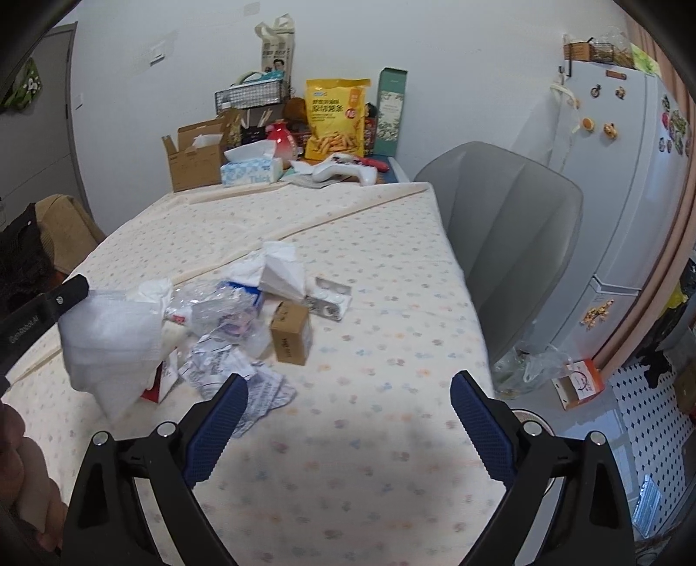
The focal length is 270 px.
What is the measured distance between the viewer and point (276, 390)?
21.0cm

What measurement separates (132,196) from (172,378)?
145.4cm

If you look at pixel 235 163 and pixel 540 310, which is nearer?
pixel 540 310

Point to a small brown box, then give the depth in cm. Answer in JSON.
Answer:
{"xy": [290, 333], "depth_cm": 20.2}

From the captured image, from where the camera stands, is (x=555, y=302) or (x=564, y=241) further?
(x=555, y=302)

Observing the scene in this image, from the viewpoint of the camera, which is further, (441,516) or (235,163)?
(235,163)

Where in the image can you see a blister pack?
(329,298)

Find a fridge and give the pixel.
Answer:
(622, 183)

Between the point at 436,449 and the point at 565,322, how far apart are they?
1.060m

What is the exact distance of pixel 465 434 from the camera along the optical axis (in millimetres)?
183

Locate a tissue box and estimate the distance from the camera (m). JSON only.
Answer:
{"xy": [250, 167], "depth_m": 0.540}

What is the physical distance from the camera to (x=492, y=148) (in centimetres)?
56.1

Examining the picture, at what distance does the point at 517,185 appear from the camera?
51.0cm

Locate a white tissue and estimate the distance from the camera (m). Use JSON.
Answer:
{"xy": [280, 270], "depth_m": 0.246}

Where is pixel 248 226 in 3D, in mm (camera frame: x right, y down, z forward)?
(-166, -122, 416)

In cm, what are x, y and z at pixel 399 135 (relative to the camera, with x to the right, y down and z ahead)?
(20.4, -63.9, 89.5)

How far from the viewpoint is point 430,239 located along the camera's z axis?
41.6cm

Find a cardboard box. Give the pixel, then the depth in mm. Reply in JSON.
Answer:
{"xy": [193, 158], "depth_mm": 540}

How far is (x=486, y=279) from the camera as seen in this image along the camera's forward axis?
59.7 cm

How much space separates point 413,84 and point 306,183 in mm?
667

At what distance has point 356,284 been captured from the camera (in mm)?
318

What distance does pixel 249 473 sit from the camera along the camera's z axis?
15.4 cm

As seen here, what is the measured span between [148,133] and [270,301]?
129.2 cm
